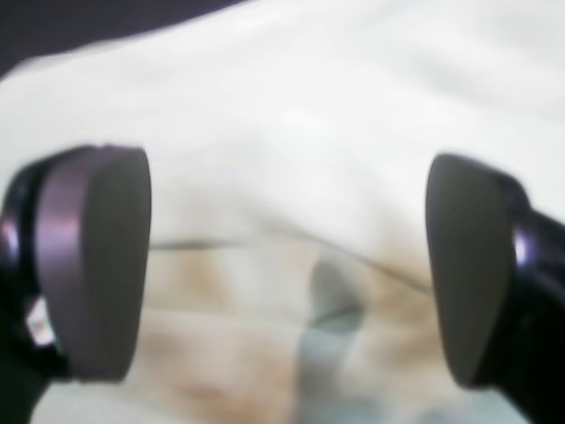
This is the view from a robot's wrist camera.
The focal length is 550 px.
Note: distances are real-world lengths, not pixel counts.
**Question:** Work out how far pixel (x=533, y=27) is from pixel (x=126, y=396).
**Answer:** 0.261 metres.

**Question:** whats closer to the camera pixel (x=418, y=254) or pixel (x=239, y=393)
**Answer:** Pixel (x=418, y=254).

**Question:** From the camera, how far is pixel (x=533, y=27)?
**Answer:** 0.209 metres.

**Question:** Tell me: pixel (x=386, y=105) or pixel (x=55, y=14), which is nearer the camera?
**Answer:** Pixel (x=386, y=105).

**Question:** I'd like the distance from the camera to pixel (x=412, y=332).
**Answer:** 0.233 metres.

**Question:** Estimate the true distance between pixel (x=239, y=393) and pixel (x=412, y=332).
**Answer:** 0.092 metres.

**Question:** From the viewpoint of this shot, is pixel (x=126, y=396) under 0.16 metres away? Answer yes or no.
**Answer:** No.

